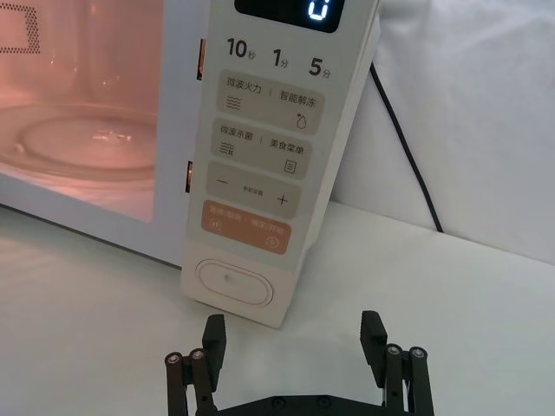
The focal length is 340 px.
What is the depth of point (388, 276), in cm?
36.5
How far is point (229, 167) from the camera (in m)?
0.205
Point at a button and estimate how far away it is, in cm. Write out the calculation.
Location: (235, 284)
Edge pixels: (196, 268), (272, 296)
Size in the image = √((272 - 196)² + (296 - 268)²) = 81 px
Actual size ≈ 5.8 cm
Distance = focal length · actual size / size in the image = 340 · 5.8 / 81 = 24.3 cm
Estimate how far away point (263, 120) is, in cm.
18.9
